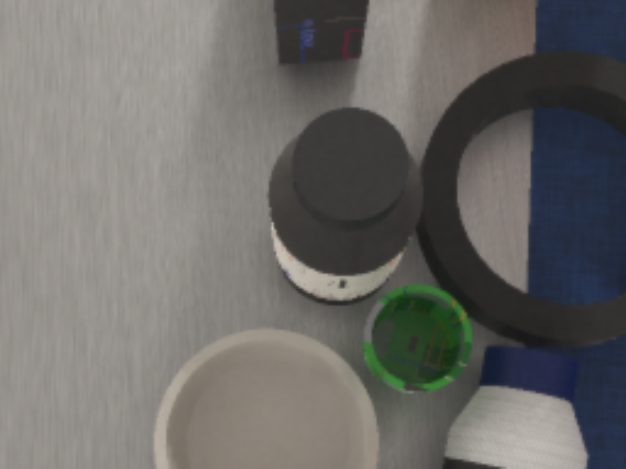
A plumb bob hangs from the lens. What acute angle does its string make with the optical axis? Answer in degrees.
12°.

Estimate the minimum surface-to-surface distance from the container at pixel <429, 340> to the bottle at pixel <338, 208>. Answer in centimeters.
0.5 cm.

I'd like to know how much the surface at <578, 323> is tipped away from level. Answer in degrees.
0°.

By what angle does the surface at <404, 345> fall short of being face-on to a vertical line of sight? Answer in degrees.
0°.

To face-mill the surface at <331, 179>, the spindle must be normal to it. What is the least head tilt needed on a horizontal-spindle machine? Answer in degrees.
90°.

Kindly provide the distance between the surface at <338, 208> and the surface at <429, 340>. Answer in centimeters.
10.9 cm.

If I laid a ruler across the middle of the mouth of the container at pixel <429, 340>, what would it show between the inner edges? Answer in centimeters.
2.9 cm.

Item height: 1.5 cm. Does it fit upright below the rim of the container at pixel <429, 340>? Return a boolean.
True

